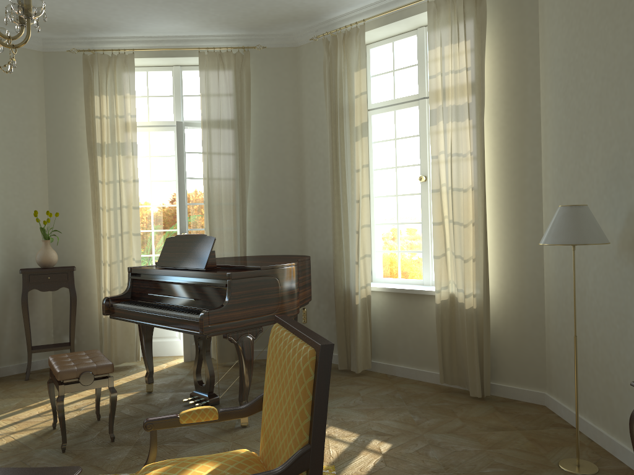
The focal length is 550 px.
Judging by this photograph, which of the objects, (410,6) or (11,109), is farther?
(11,109)

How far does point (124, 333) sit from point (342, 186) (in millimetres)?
2872

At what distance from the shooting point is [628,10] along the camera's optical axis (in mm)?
3149

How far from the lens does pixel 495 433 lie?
380 centimetres

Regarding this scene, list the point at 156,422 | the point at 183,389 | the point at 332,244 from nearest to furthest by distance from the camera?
1. the point at 156,422
2. the point at 183,389
3. the point at 332,244

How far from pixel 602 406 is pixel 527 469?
727mm

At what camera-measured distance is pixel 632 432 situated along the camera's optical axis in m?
2.30

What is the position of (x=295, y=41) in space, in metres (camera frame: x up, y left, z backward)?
(2.17, 0.24, -6.09)

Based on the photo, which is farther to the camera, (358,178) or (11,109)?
(11,109)

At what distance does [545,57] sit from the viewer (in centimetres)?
422

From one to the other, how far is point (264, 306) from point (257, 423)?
883mm

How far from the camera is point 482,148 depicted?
178 inches

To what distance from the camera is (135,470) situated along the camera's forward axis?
11.1ft

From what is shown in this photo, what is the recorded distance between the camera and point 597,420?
11.8ft

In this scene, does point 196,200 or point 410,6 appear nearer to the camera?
point 410,6

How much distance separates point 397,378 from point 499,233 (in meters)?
1.70

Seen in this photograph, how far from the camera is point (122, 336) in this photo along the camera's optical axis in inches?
236

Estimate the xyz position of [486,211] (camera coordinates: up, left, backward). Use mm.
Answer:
(216, -1392, -4512)

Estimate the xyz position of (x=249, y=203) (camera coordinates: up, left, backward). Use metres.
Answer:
(0.39, 0.76, -6.15)

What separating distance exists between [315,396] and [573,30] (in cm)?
332

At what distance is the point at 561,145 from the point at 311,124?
9.18 ft

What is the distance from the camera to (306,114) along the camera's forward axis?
6.07 m

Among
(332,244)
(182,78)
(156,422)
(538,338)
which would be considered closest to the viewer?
(156,422)
